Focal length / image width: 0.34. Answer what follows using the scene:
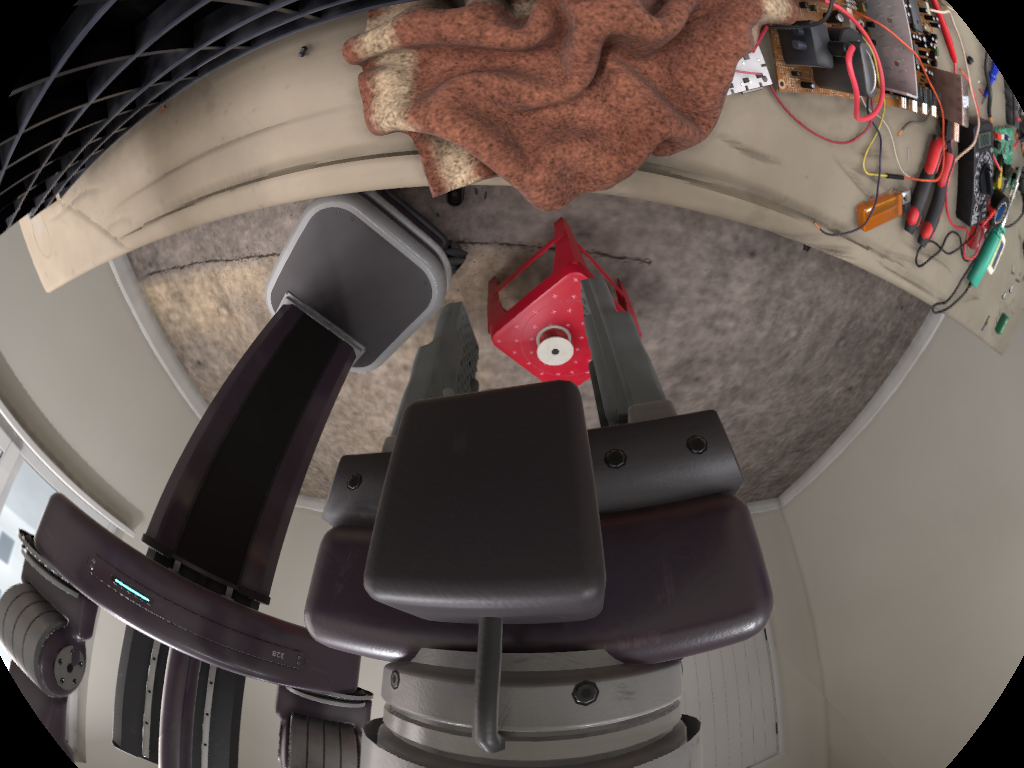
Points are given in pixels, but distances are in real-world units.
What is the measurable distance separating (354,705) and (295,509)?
230.6 cm

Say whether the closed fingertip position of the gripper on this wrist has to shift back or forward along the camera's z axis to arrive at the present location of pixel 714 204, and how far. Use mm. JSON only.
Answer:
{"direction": "forward", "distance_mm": 34}

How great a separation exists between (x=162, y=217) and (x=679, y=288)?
1.185 m

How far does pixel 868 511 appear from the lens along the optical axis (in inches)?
49.79

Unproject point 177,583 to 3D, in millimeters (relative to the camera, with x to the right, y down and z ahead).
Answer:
(-323, 193, 185)

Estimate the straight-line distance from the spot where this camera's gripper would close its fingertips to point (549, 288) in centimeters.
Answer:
57.3

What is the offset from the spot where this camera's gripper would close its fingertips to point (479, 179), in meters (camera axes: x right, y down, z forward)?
(-0.025, -0.088, 0.024)

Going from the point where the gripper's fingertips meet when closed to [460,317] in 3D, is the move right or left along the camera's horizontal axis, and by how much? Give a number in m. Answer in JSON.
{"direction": "left", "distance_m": 0.028}

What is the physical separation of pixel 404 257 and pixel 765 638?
286.0 cm

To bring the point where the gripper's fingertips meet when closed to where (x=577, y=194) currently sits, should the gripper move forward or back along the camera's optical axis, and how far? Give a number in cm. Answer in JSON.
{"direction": "forward", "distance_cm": 2.6}

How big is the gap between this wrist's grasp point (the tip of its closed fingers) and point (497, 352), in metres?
1.045

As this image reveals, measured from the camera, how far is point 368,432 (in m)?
1.543

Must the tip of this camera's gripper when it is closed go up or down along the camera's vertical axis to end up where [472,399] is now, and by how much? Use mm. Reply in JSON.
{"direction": "down", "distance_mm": 33}

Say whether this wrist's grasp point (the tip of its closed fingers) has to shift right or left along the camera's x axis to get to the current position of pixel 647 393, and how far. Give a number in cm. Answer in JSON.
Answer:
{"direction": "right", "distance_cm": 3.0}

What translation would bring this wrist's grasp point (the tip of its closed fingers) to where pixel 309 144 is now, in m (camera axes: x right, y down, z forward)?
(-0.137, -0.124, 0.006)

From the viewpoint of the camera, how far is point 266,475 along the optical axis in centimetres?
52.0

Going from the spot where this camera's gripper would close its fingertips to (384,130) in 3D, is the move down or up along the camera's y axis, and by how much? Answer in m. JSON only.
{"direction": "up", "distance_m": 0.107}

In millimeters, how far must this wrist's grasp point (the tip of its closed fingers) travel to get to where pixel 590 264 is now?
886

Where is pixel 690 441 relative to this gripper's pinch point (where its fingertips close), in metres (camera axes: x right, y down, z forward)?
(0.030, 0.043, -0.090)

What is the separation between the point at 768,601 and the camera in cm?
3.9
